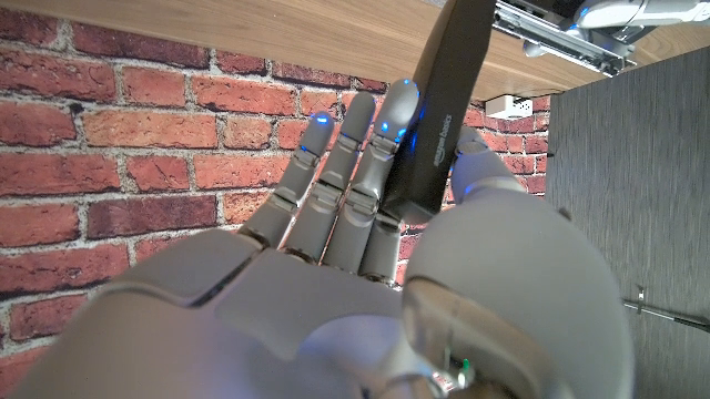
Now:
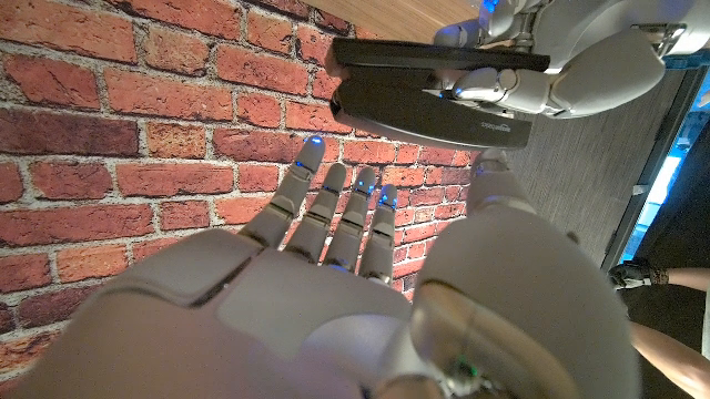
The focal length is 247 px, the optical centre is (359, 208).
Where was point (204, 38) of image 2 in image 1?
[268, 118]
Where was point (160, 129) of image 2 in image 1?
[234, 198]
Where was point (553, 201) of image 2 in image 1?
[642, 221]
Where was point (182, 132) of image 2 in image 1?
[251, 199]
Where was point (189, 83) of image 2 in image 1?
[256, 156]
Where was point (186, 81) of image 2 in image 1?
[255, 154]
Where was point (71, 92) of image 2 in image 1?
[169, 178]
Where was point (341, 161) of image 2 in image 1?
hidden
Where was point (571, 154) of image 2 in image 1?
[648, 164]
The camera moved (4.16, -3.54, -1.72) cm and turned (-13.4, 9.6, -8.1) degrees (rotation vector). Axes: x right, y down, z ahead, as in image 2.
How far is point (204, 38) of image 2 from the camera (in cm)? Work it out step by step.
In image 1: (268, 118)
Lens distortion: small, but non-square pixels can throw off triangulation
Estimated depth ≈ 43.9 cm
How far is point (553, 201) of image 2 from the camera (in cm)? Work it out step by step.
In image 1: (642, 221)
Lens distortion: small
With the camera's turn undone = (642, 221) rotated by (13.4, -9.6, 8.1) degrees = (561, 197)
Disparity in x = 561 − 553 = 8 px, too small to triangulate
Estimated depth ≈ 159.4 cm
